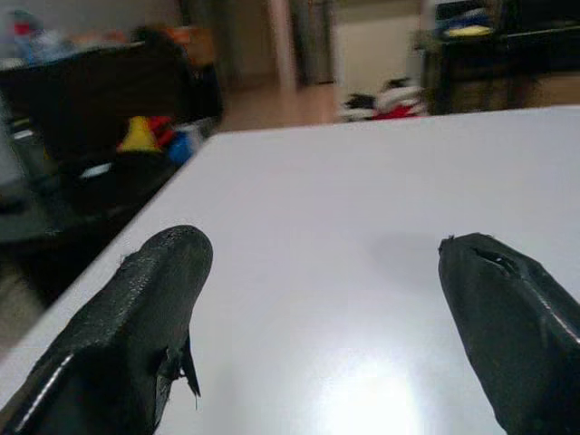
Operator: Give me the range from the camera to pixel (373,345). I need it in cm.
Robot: It's roughly 26.9 cm from the lens.
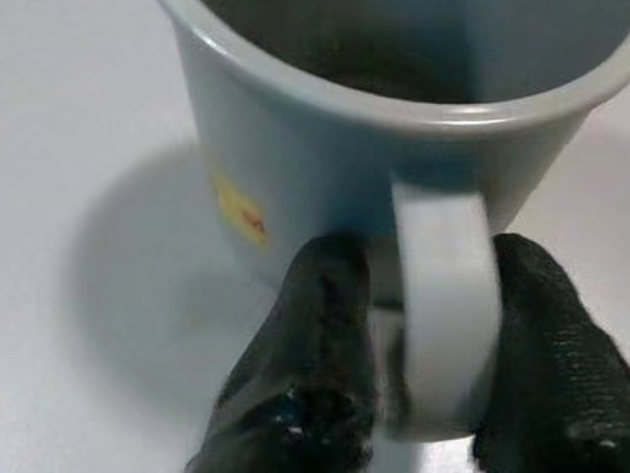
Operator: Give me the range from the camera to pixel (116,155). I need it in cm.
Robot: It's roughly 17.5 cm from the lens.
